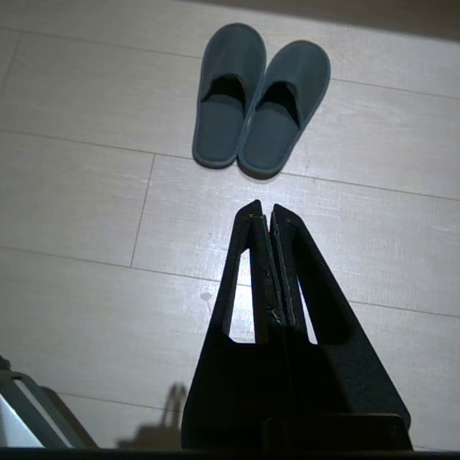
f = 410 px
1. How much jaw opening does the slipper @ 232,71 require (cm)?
~9.3 centimeters
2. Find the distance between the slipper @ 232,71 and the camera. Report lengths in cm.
~66.5 centimeters
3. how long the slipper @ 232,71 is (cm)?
~26.4 centimeters
